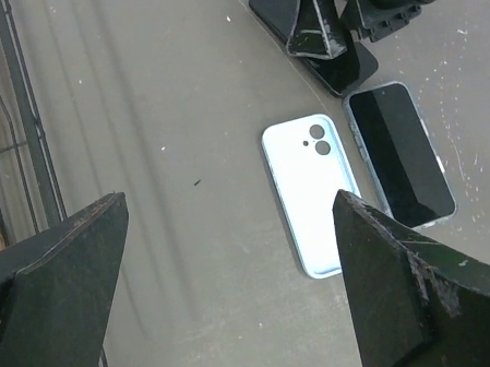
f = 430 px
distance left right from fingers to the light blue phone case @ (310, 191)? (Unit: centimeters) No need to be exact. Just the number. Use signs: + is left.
-8
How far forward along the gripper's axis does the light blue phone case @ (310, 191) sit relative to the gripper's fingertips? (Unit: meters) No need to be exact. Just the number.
0.16
